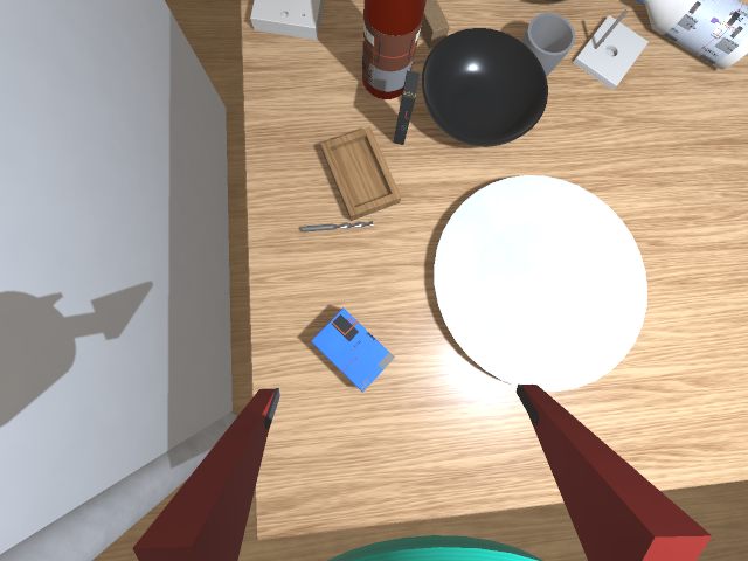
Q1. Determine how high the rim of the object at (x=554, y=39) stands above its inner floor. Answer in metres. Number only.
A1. 0.048

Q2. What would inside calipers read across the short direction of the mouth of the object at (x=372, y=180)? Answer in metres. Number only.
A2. 0.049

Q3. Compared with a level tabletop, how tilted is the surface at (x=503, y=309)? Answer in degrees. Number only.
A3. 0

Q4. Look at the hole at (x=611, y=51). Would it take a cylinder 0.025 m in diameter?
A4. No

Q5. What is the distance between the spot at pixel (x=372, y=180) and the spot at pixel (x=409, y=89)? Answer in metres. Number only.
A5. 0.109

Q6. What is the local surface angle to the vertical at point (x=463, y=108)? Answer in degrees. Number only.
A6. 90

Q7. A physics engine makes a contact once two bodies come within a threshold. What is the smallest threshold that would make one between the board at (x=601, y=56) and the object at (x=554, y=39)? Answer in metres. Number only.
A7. 0.032

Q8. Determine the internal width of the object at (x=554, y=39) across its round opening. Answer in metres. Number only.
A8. 0.053

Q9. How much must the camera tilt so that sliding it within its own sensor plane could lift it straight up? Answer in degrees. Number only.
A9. 80

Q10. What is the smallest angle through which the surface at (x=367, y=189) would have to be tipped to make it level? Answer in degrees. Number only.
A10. 0

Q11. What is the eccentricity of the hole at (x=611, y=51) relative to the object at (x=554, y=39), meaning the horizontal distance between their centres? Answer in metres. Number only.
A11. 0.113

